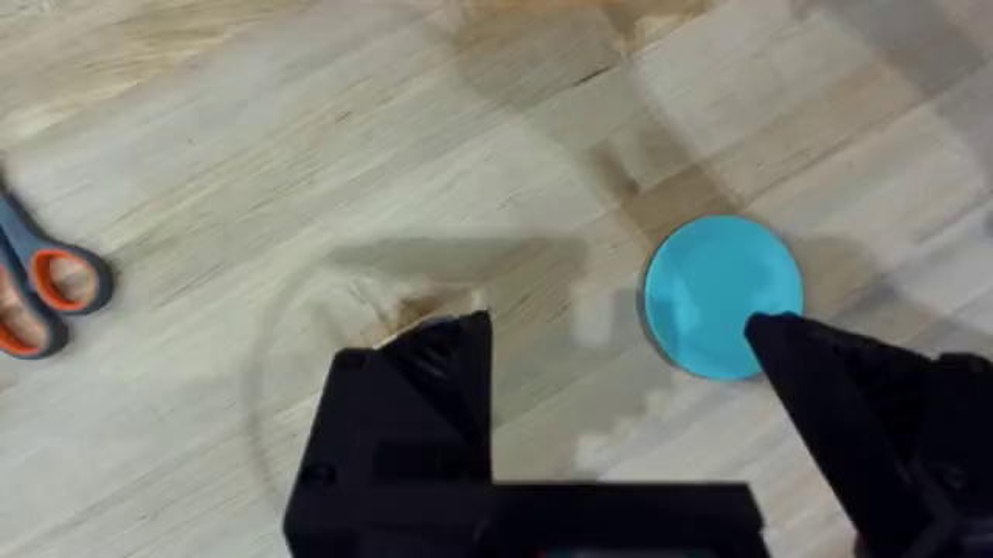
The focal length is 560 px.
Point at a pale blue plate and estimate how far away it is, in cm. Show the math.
Location: (722, 276)
Endpoints: (672, 358), (766, 230)
Apparent size = sqrt((766 - 672)^2 + (358 - 230)^2) = 159 px
Actual size ≈ 11.4 cm
Distance = focal length * actual size / apparent size = 560 * 11.4 / 159 = 40.2 cm
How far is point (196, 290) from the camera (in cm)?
37.4
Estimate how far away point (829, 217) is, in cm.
41.5
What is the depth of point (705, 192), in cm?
40.7
